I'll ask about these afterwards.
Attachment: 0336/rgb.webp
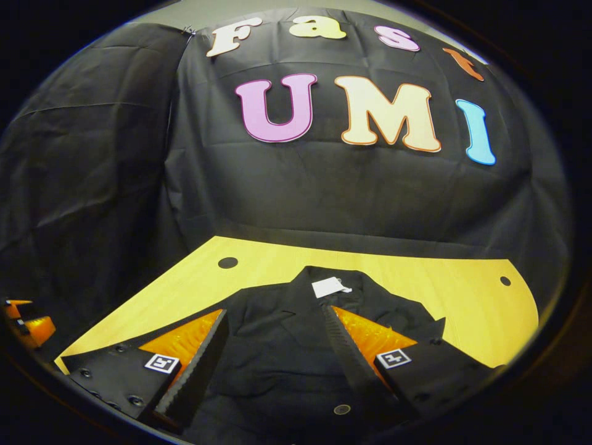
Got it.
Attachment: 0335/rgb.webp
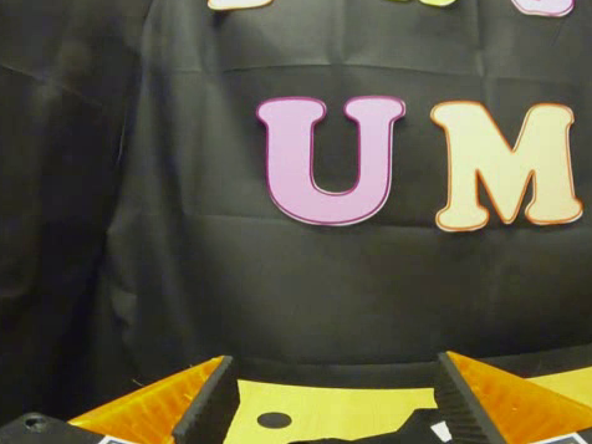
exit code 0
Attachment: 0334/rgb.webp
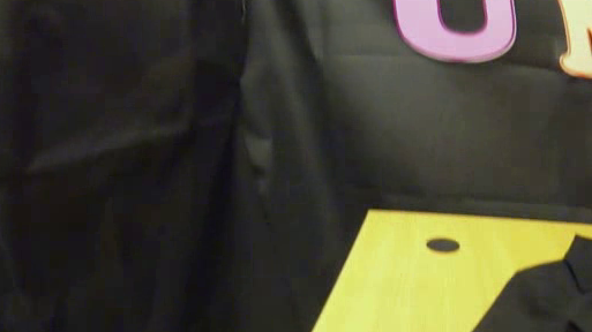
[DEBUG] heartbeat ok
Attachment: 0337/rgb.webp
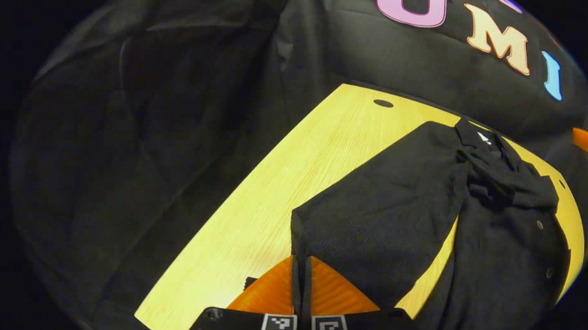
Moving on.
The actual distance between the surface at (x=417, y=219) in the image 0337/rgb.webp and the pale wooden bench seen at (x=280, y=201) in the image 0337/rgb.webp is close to 0.150 meters.
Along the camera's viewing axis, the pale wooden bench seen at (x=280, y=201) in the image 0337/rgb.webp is 0.213 meters out.
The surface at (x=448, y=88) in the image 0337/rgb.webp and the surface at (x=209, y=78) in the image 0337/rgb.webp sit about 0.806 meters from each other.
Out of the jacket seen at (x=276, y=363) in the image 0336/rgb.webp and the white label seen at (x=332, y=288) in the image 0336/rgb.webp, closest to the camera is the jacket.
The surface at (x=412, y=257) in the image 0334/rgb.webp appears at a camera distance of 0.481 meters.
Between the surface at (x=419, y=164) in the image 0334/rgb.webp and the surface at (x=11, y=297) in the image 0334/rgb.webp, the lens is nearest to the surface at (x=11, y=297) in the image 0334/rgb.webp.
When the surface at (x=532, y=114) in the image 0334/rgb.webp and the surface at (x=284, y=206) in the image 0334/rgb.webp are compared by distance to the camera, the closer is the surface at (x=532, y=114) in the image 0334/rgb.webp.
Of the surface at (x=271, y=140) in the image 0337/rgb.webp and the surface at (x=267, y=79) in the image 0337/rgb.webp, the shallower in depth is the surface at (x=267, y=79) in the image 0337/rgb.webp.
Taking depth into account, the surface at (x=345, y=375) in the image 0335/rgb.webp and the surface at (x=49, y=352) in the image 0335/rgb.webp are 0.594 meters apart.
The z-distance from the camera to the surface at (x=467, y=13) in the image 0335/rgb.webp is 0.721 meters.
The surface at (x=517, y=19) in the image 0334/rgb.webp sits 0.640 meters from the camera.
